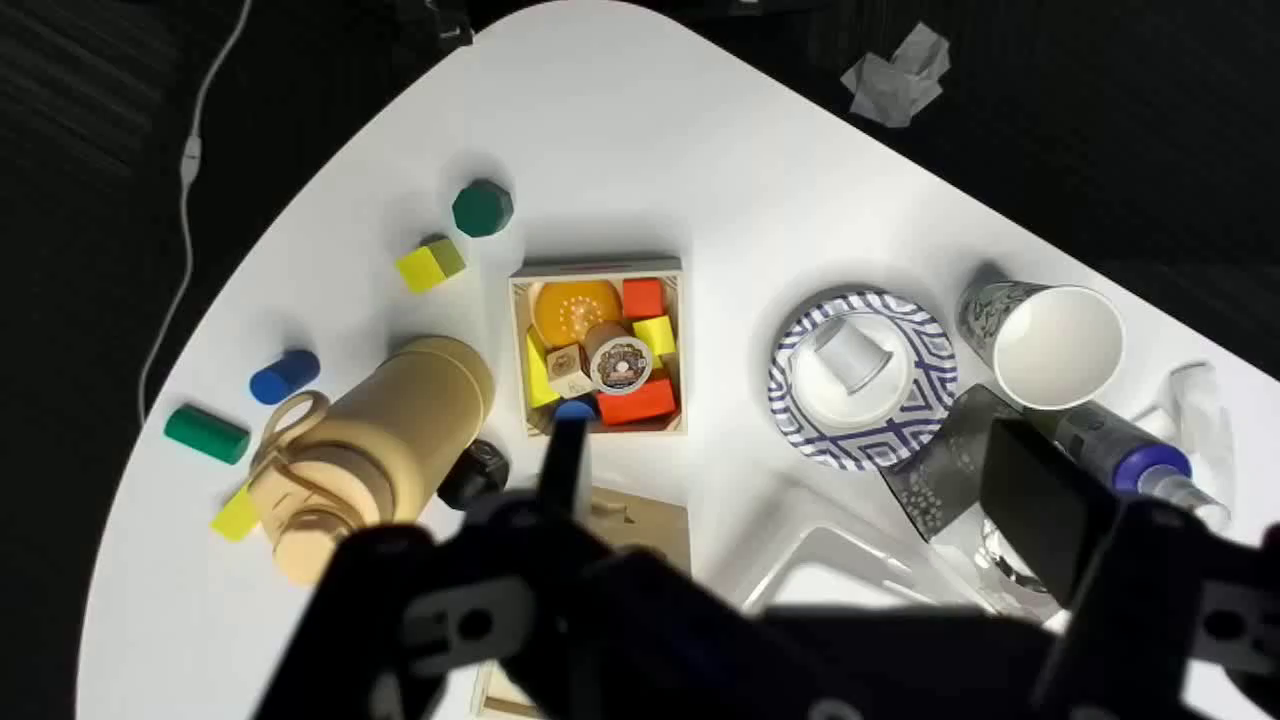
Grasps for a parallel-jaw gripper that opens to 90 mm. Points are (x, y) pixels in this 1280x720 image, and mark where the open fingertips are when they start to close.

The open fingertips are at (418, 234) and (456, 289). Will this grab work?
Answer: Yes

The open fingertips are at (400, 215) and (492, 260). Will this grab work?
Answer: No

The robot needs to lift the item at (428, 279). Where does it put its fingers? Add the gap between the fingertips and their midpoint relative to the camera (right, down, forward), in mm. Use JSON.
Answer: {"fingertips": [[421, 237], [443, 290]], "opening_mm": 45, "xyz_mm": [-170, -79, 584]}

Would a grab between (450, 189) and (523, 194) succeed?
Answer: Yes

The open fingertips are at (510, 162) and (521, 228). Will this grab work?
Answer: No

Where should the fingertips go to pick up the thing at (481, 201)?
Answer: [[472, 171], [500, 244]]

